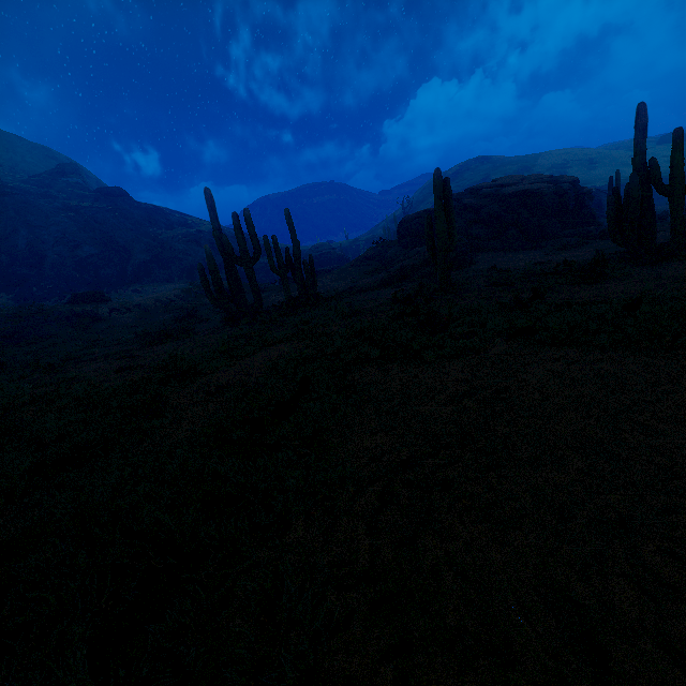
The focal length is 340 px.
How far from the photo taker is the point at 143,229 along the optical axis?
4500 centimetres

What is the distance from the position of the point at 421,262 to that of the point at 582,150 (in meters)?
80.8

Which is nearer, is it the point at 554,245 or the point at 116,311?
the point at 554,245

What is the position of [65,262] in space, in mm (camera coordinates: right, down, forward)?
(-29409, -8590, 36406)

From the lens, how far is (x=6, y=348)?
53.6 feet

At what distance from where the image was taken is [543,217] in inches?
755

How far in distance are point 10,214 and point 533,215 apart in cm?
5309

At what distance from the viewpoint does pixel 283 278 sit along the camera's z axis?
44.5 ft

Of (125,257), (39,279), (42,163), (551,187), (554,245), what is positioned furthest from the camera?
(42,163)

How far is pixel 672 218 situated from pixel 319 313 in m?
9.62

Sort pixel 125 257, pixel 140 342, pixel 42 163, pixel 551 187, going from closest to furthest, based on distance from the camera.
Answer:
1. pixel 140 342
2. pixel 551 187
3. pixel 125 257
4. pixel 42 163

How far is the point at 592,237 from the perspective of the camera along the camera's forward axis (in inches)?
664

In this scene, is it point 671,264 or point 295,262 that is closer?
point 671,264

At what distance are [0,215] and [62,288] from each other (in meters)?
15.5

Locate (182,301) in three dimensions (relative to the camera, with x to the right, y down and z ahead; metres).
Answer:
(-12.21, -3.15, 26.14)

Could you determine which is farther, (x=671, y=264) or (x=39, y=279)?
(x=39, y=279)

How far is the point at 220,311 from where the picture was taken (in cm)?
2097

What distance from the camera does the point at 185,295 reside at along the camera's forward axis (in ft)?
89.1

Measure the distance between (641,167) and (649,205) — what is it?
989 mm

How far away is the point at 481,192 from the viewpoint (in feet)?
75.7

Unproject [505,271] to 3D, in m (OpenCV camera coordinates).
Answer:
(5.91, -2.60, 12.49)

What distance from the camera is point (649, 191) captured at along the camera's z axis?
29.5 ft

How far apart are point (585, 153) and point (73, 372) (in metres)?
91.6
